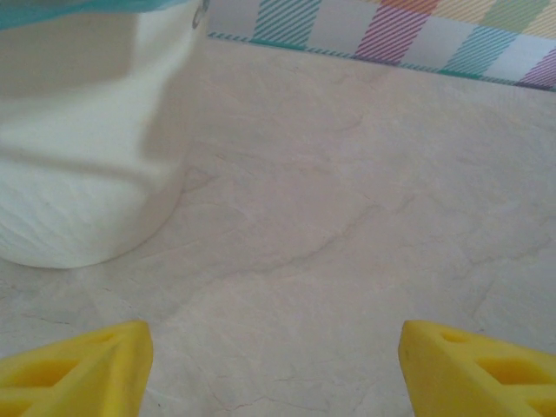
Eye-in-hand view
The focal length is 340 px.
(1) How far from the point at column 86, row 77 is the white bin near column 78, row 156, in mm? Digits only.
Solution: 52
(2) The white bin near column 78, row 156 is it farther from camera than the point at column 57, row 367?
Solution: yes
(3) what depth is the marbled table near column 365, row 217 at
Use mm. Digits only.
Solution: 419
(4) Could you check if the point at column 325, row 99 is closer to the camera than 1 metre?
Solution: yes
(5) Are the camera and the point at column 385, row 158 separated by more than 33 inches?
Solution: no
